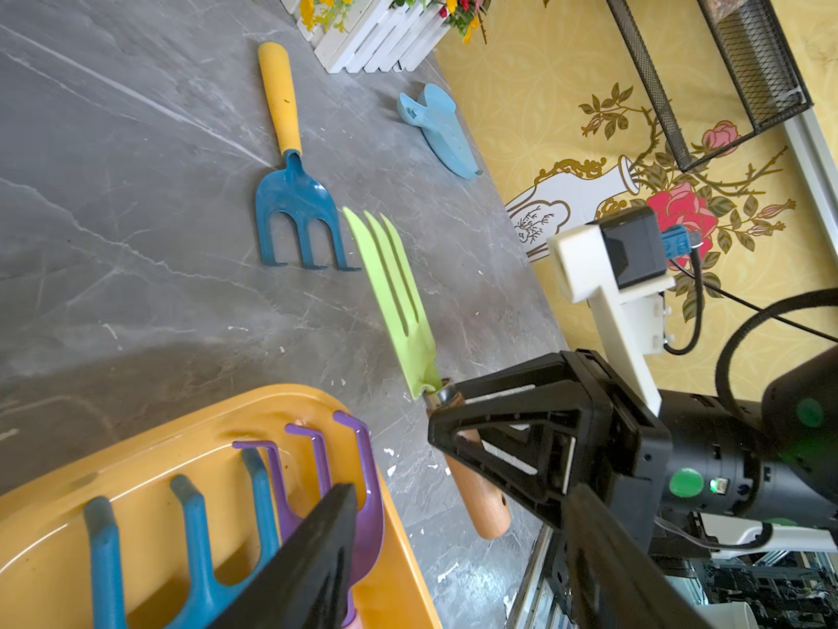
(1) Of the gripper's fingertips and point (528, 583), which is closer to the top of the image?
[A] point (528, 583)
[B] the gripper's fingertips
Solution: B
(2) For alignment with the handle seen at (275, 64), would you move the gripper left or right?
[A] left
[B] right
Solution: A
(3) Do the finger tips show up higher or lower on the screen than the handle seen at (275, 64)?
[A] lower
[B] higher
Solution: A
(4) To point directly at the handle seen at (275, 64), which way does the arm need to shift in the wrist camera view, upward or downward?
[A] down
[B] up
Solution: B
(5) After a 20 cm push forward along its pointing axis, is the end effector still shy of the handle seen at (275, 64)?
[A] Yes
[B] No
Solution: A
